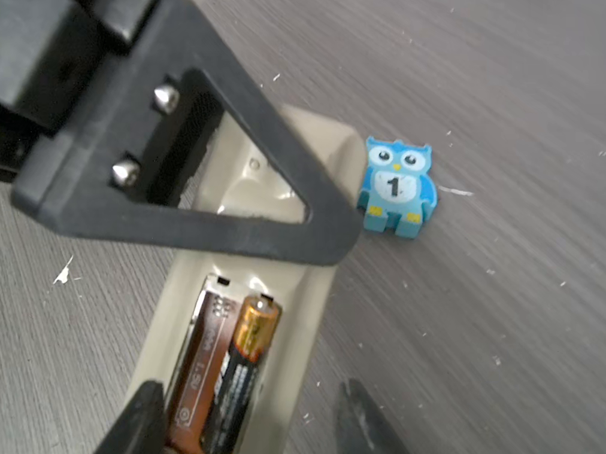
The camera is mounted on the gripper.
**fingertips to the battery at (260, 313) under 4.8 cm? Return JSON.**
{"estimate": true}

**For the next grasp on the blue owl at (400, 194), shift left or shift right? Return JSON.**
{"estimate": "right"}

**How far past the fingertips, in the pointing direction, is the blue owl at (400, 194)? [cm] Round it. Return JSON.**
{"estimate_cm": 18}

